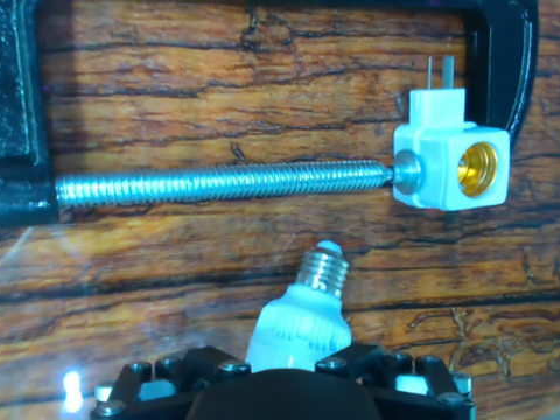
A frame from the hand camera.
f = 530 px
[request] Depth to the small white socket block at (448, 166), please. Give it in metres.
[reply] 0.257
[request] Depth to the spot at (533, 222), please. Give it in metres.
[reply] 0.345
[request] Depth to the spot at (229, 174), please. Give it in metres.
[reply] 0.242
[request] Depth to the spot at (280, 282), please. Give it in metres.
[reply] 0.286
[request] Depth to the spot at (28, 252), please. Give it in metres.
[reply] 0.238
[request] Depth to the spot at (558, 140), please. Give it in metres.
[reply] 0.339
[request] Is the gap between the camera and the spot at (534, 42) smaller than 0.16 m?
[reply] nope
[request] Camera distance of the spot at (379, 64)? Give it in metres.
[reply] 0.282
